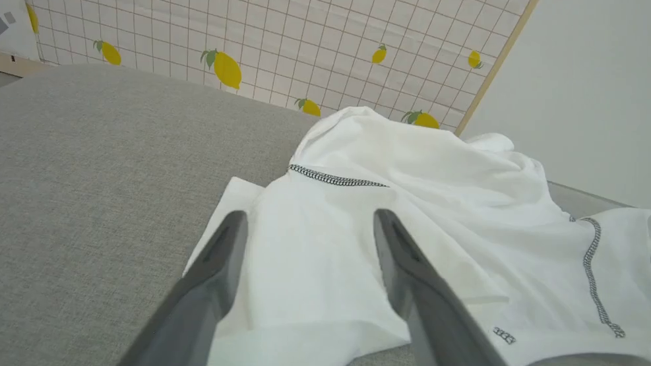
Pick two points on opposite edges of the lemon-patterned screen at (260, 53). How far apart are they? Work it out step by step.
Actual size ~ 131.4 cm
Endpoints: (40, 53), (506, 53)
Size in the image = 506 - 40 = 466 px
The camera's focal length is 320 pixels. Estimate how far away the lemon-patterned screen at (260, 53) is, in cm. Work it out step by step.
Distance from the camera = focal length * actual size / size in the image = 320 * 131.4 / 466 = 90.2 cm
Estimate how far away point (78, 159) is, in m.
0.25
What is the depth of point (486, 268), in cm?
24.2
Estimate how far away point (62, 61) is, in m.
0.95
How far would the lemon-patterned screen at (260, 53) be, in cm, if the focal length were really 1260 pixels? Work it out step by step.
Distance from the camera = focal length * actual size / size in the image = 1260 * 131.4 / 466 = 355.3 cm
